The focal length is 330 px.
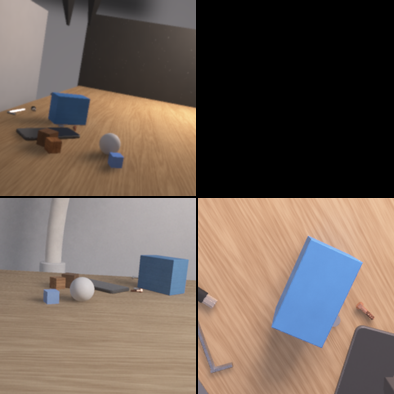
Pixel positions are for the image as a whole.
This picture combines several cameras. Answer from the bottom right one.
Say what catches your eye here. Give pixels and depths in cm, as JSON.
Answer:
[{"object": "phone", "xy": [365, 378], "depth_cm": 45.7}, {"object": "block", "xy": [315, 291], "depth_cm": 35.0}, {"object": "plug", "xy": [200, 295], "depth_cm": 42.6}, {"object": "hex key", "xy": [207, 350], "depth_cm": 44.9}, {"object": "bolt", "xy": [361, 307], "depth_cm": 43.3}]

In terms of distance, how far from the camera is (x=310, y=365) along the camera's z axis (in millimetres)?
461

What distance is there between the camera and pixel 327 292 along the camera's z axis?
0.35 meters

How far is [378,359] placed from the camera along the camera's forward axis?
1.480ft

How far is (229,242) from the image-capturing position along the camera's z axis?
1.389 feet

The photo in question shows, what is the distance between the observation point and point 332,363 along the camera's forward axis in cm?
46.1

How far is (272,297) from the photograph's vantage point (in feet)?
1.44

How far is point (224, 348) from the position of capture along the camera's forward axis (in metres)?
0.46
